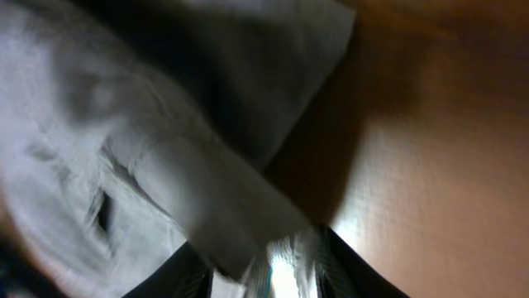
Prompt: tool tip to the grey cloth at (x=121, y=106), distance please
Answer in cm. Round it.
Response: 12 centimetres

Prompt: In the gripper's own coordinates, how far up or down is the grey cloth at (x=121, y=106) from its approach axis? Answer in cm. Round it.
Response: up 3 centimetres

